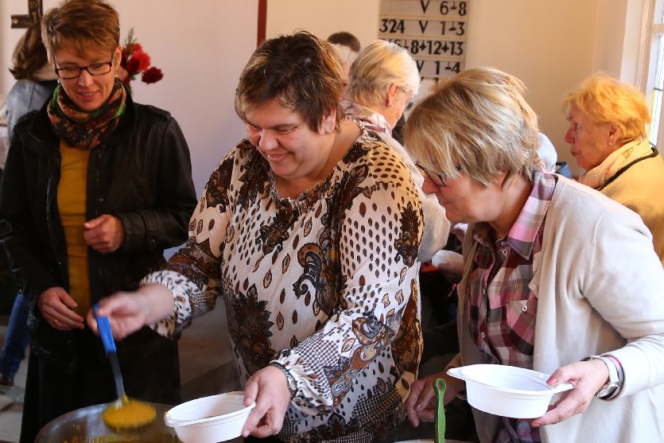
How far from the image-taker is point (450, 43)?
237 inches

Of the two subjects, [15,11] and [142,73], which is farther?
[15,11]

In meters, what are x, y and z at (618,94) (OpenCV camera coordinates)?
(1.02, -0.46, 3.33)

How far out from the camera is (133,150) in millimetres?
2458

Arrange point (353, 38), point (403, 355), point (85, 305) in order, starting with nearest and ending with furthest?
point (403, 355)
point (85, 305)
point (353, 38)

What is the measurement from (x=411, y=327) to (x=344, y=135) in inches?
16.8

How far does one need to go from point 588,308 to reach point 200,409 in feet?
2.30

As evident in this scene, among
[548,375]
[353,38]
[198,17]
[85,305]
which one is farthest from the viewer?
[198,17]

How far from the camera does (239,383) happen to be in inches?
83.7

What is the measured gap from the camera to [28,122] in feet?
8.04

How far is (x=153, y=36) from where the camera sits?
22.5 ft

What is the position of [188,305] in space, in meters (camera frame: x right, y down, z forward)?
(-0.32, 0.18, 2.01)

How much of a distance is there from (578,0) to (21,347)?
13.1ft

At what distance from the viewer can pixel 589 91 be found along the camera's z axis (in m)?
3.36

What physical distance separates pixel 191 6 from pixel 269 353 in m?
5.27

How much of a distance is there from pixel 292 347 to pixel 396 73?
6.49 ft

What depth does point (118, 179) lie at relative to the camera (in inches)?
96.1

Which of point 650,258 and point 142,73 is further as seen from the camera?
point 142,73

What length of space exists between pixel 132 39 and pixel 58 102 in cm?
404

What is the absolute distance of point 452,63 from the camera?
6052mm

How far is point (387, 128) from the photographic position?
329 centimetres

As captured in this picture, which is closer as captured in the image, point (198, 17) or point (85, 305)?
point (85, 305)

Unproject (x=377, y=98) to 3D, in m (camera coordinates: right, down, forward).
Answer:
(0.17, -0.47, 3.54)
